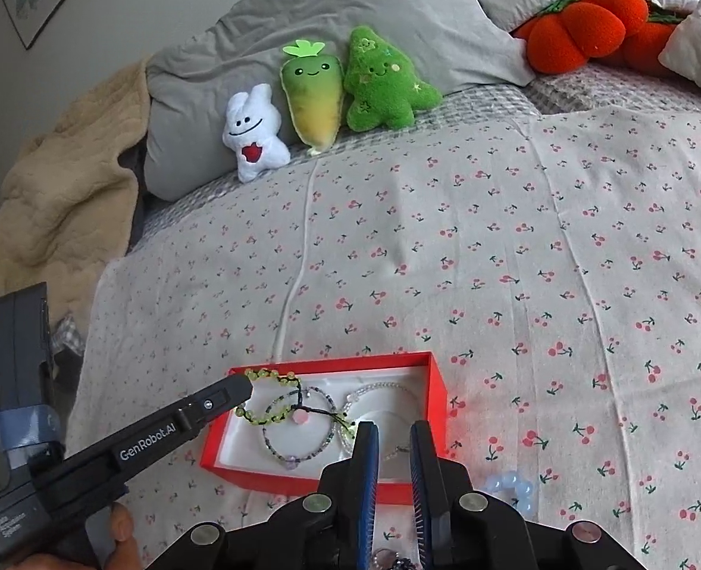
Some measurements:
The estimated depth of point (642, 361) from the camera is 8.0 in.
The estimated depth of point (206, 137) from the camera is 27.9 in.
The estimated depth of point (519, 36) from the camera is 23.0 in.
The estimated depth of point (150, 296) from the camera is 22.4 in.
